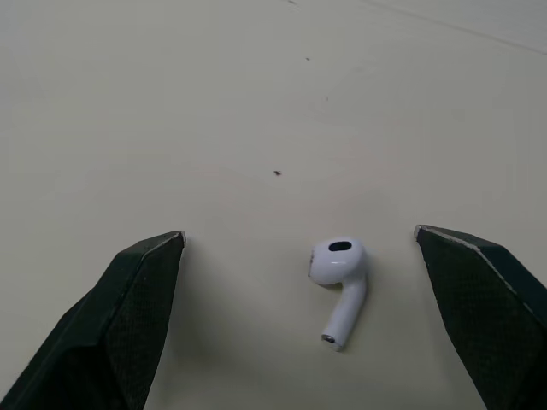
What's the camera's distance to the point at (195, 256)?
around 10.8 cm

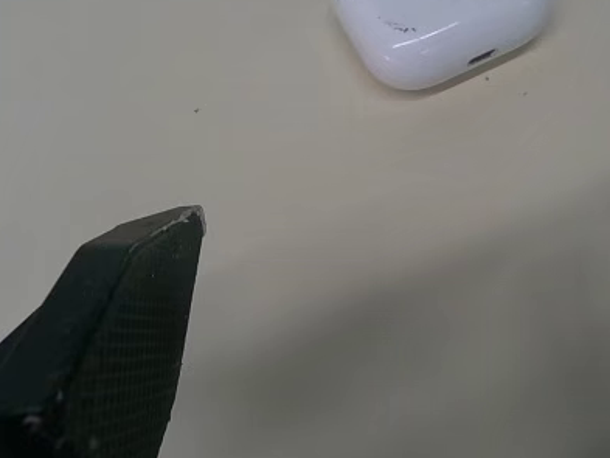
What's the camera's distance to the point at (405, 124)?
around 14.2 cm

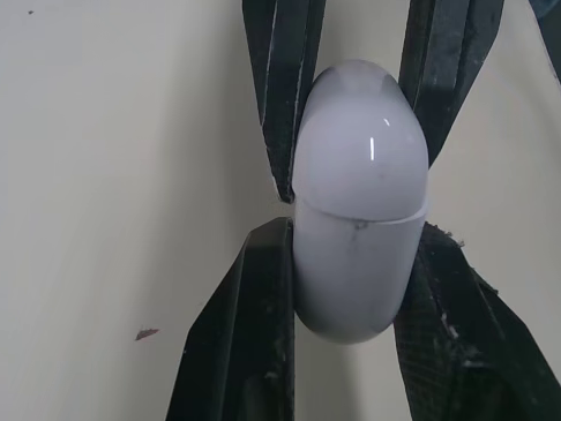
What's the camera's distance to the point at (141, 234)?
around 16.2 cm

